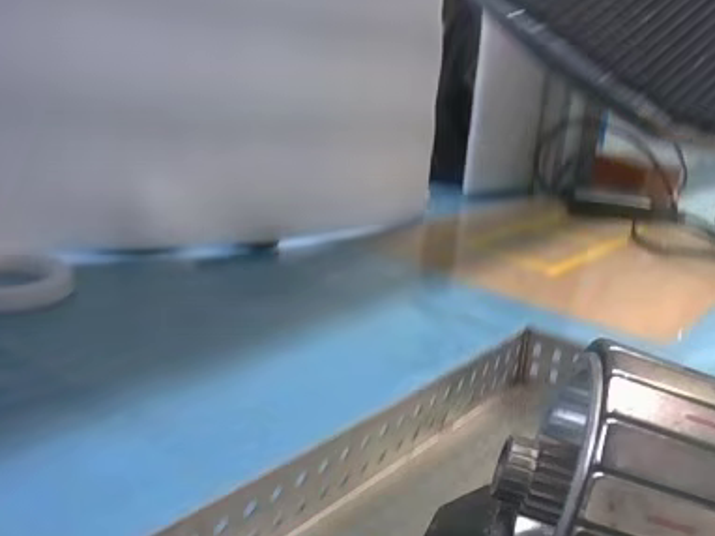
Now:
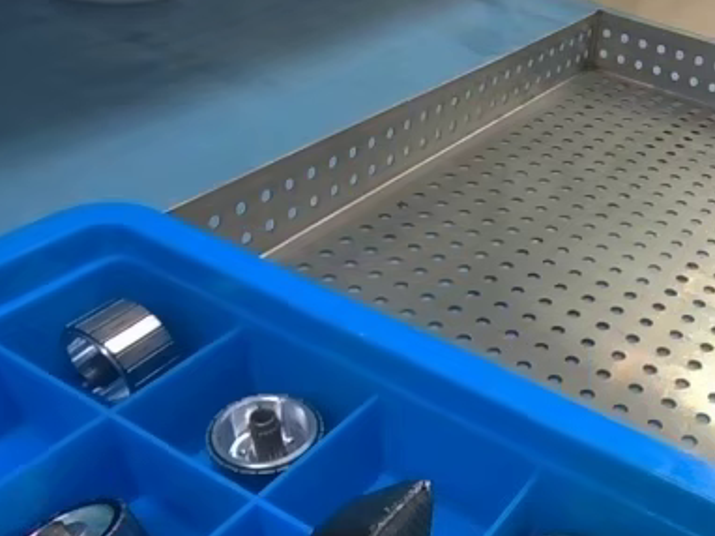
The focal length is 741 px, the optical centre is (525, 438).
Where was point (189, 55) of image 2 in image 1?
[50, 376]
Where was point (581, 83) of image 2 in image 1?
[508, 403]
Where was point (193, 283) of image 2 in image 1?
out of view
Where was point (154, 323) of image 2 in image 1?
out of view
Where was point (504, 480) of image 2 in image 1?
out of view
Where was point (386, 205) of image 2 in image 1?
out of view
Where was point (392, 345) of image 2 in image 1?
out of view
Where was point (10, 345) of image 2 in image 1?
out of view
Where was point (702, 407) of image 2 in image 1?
out of view
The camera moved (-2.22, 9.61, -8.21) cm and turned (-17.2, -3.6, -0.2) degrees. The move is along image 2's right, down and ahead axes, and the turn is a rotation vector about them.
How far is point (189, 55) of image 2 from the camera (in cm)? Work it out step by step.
In image 1: (50, 376)
Lens distortion: small
Corrected for the turn = (50, 376) rotated by (17.2, 3.6, 0.2) degrees = (83, 144)
Disparity in x = 83 − 189 = -106 px
Pixels from centre = 83 − 525 = -442 px
Depth = (focal length × move right − pixels from centre × move ahead) / disparity = (741 × (-2.22) − (-442) × (-8.21)) / (-106) = (-1645.02 − 3628.82) / (-106) = -5273.84 / (-106) = 49.8 cm
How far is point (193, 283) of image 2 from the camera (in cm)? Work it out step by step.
In image 1: out of view, so can't triangulate
Estimated depth ≈ 24.1 cm
